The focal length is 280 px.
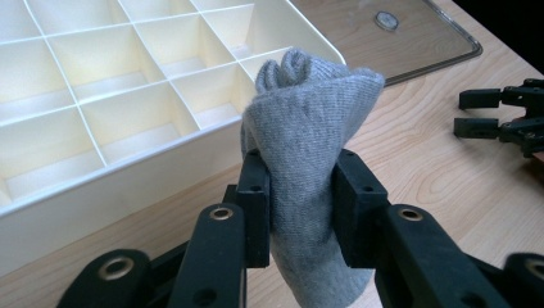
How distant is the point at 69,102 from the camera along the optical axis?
216mm

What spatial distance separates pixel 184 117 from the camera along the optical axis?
200 mm

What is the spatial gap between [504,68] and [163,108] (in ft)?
1.685

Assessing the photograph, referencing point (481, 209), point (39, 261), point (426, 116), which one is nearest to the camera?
point (39, 261)

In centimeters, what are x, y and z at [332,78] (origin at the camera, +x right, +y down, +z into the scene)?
(1.8, -2.2, 8.2)

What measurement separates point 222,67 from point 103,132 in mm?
97

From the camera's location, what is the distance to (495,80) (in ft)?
1.347

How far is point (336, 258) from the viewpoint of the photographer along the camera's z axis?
0.292 ft

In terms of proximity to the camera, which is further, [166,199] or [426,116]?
[426,116]

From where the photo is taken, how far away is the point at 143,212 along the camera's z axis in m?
0.192

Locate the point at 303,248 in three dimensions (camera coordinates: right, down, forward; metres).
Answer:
(0.010, 0.029, 0.087)

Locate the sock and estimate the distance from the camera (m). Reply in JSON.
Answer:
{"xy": [308, 108], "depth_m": 0.079}

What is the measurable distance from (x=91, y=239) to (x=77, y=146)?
0.064 m

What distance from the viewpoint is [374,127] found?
0.293 m

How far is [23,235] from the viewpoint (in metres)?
0.128

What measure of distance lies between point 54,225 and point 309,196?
13.2 centimetres

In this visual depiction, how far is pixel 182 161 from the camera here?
0.160 m

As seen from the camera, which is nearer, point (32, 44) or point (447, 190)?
point (32, 44)
